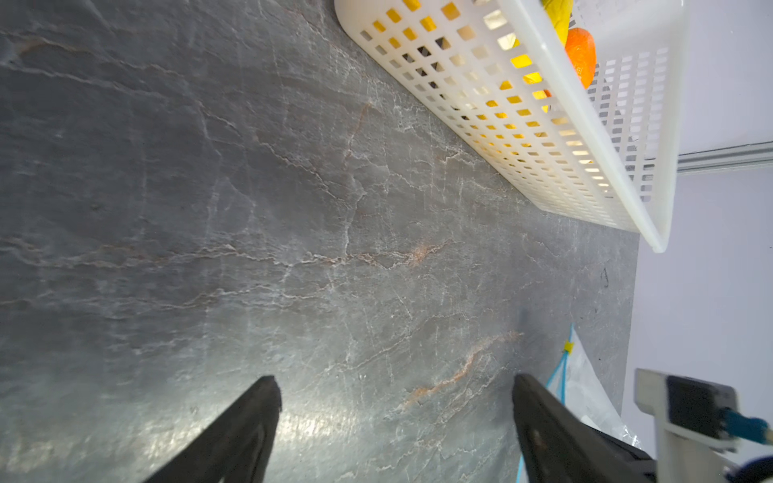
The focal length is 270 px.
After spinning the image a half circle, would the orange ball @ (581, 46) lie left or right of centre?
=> left
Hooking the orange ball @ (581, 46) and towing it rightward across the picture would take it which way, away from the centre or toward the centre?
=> away from the centre
